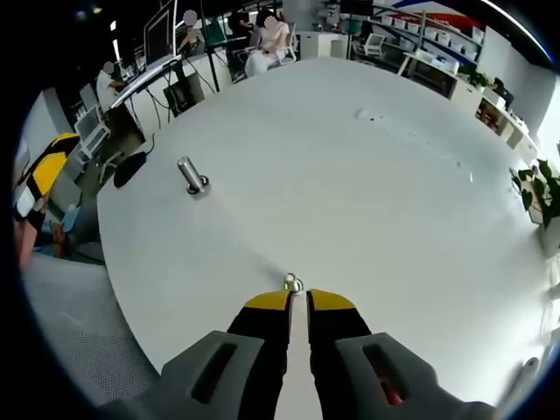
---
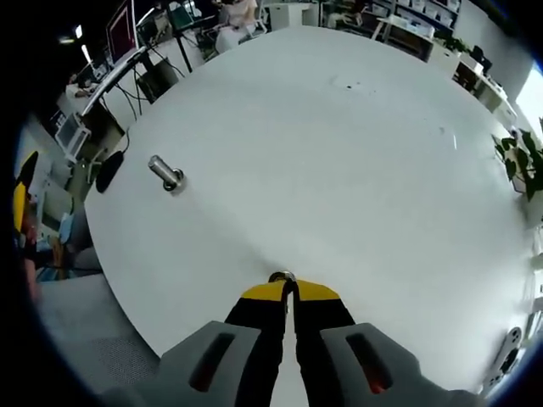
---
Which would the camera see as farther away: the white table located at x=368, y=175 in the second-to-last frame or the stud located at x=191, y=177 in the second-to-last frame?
the white table
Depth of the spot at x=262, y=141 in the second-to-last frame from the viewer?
0.308 meters
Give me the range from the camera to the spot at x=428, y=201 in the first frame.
0.230 meters
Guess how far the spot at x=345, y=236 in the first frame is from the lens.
0.209 meters
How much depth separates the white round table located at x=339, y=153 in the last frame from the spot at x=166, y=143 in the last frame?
0.037 meters
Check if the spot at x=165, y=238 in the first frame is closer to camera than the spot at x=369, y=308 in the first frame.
no
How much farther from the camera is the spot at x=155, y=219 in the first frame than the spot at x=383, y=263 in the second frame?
0.058 meters
